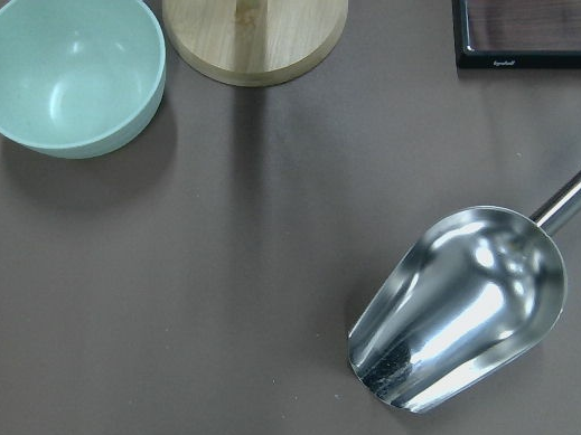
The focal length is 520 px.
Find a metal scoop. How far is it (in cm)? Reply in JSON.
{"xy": [474, 296], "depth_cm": 34.6}
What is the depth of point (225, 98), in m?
0.407
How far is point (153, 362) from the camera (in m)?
0.361
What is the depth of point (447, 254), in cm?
34.5
